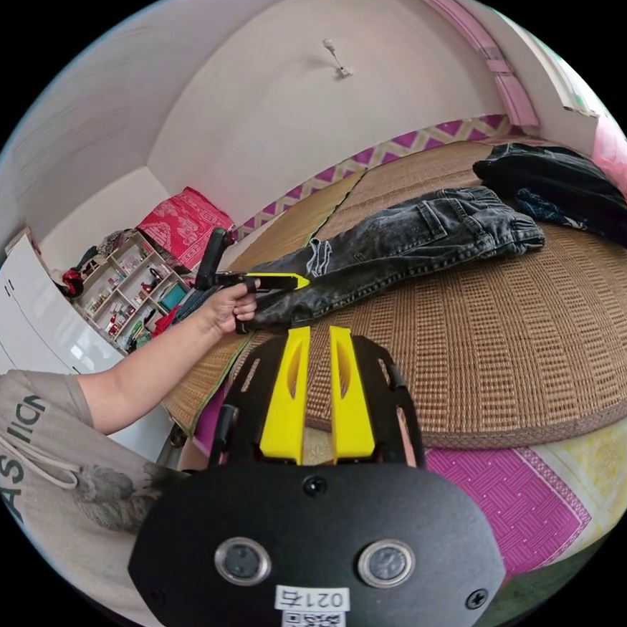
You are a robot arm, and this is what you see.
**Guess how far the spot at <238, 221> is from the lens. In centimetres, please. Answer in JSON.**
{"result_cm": 279}

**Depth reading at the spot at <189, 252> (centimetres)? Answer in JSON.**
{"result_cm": 243}

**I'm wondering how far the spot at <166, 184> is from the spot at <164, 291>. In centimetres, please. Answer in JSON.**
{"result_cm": 191}

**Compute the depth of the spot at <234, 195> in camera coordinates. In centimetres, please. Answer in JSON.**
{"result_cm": 248}

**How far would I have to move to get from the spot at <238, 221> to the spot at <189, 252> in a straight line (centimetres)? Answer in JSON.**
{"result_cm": 85}

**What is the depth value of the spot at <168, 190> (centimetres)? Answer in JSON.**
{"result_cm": 267}

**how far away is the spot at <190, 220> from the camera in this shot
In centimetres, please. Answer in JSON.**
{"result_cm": 247}

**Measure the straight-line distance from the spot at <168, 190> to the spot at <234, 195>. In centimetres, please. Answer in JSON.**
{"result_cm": 153}

